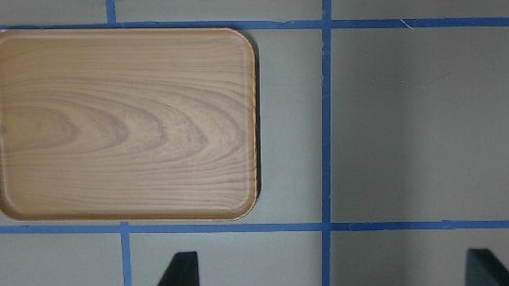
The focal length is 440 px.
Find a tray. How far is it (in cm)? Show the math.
Pixel: (121, 124)
Edge pixels: (124, 29), (124, 219)
Span in the image = 219 - 29 = 190 px
Actual span ≈ 22.4 cm
Depth = focal length × actual span / span in the image = 440 × 22.4 / 190 = 51.9 cm
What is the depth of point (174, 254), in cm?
53.0
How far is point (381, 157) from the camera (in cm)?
51.6
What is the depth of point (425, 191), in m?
0.521
